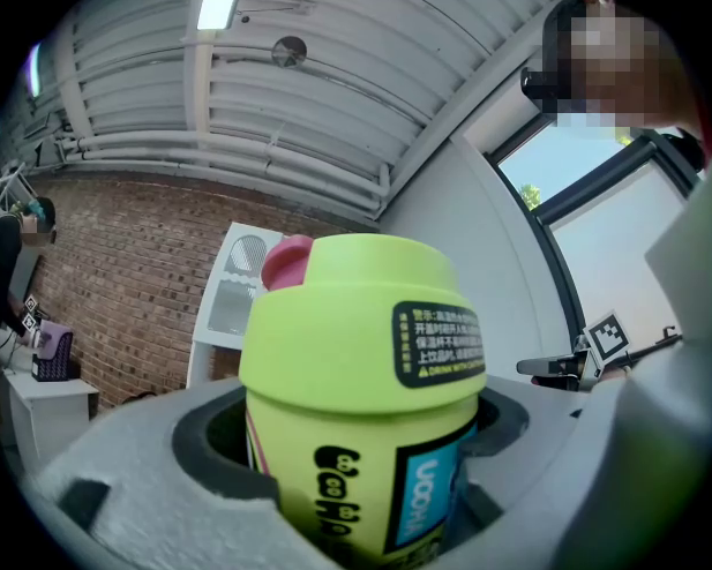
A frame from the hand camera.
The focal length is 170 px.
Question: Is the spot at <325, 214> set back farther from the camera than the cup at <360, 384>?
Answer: yep

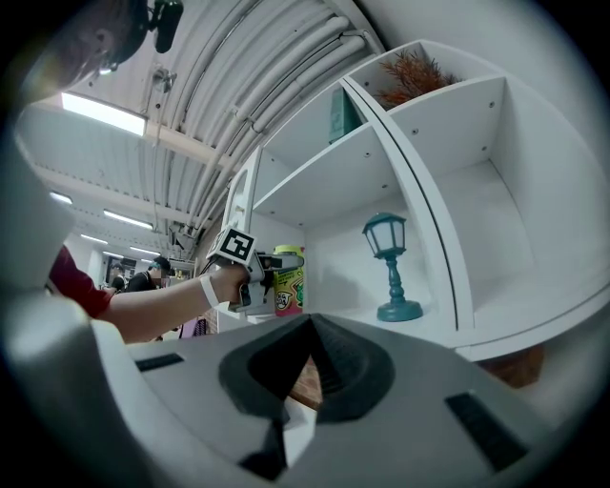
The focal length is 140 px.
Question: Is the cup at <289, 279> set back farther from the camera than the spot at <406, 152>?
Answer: yep

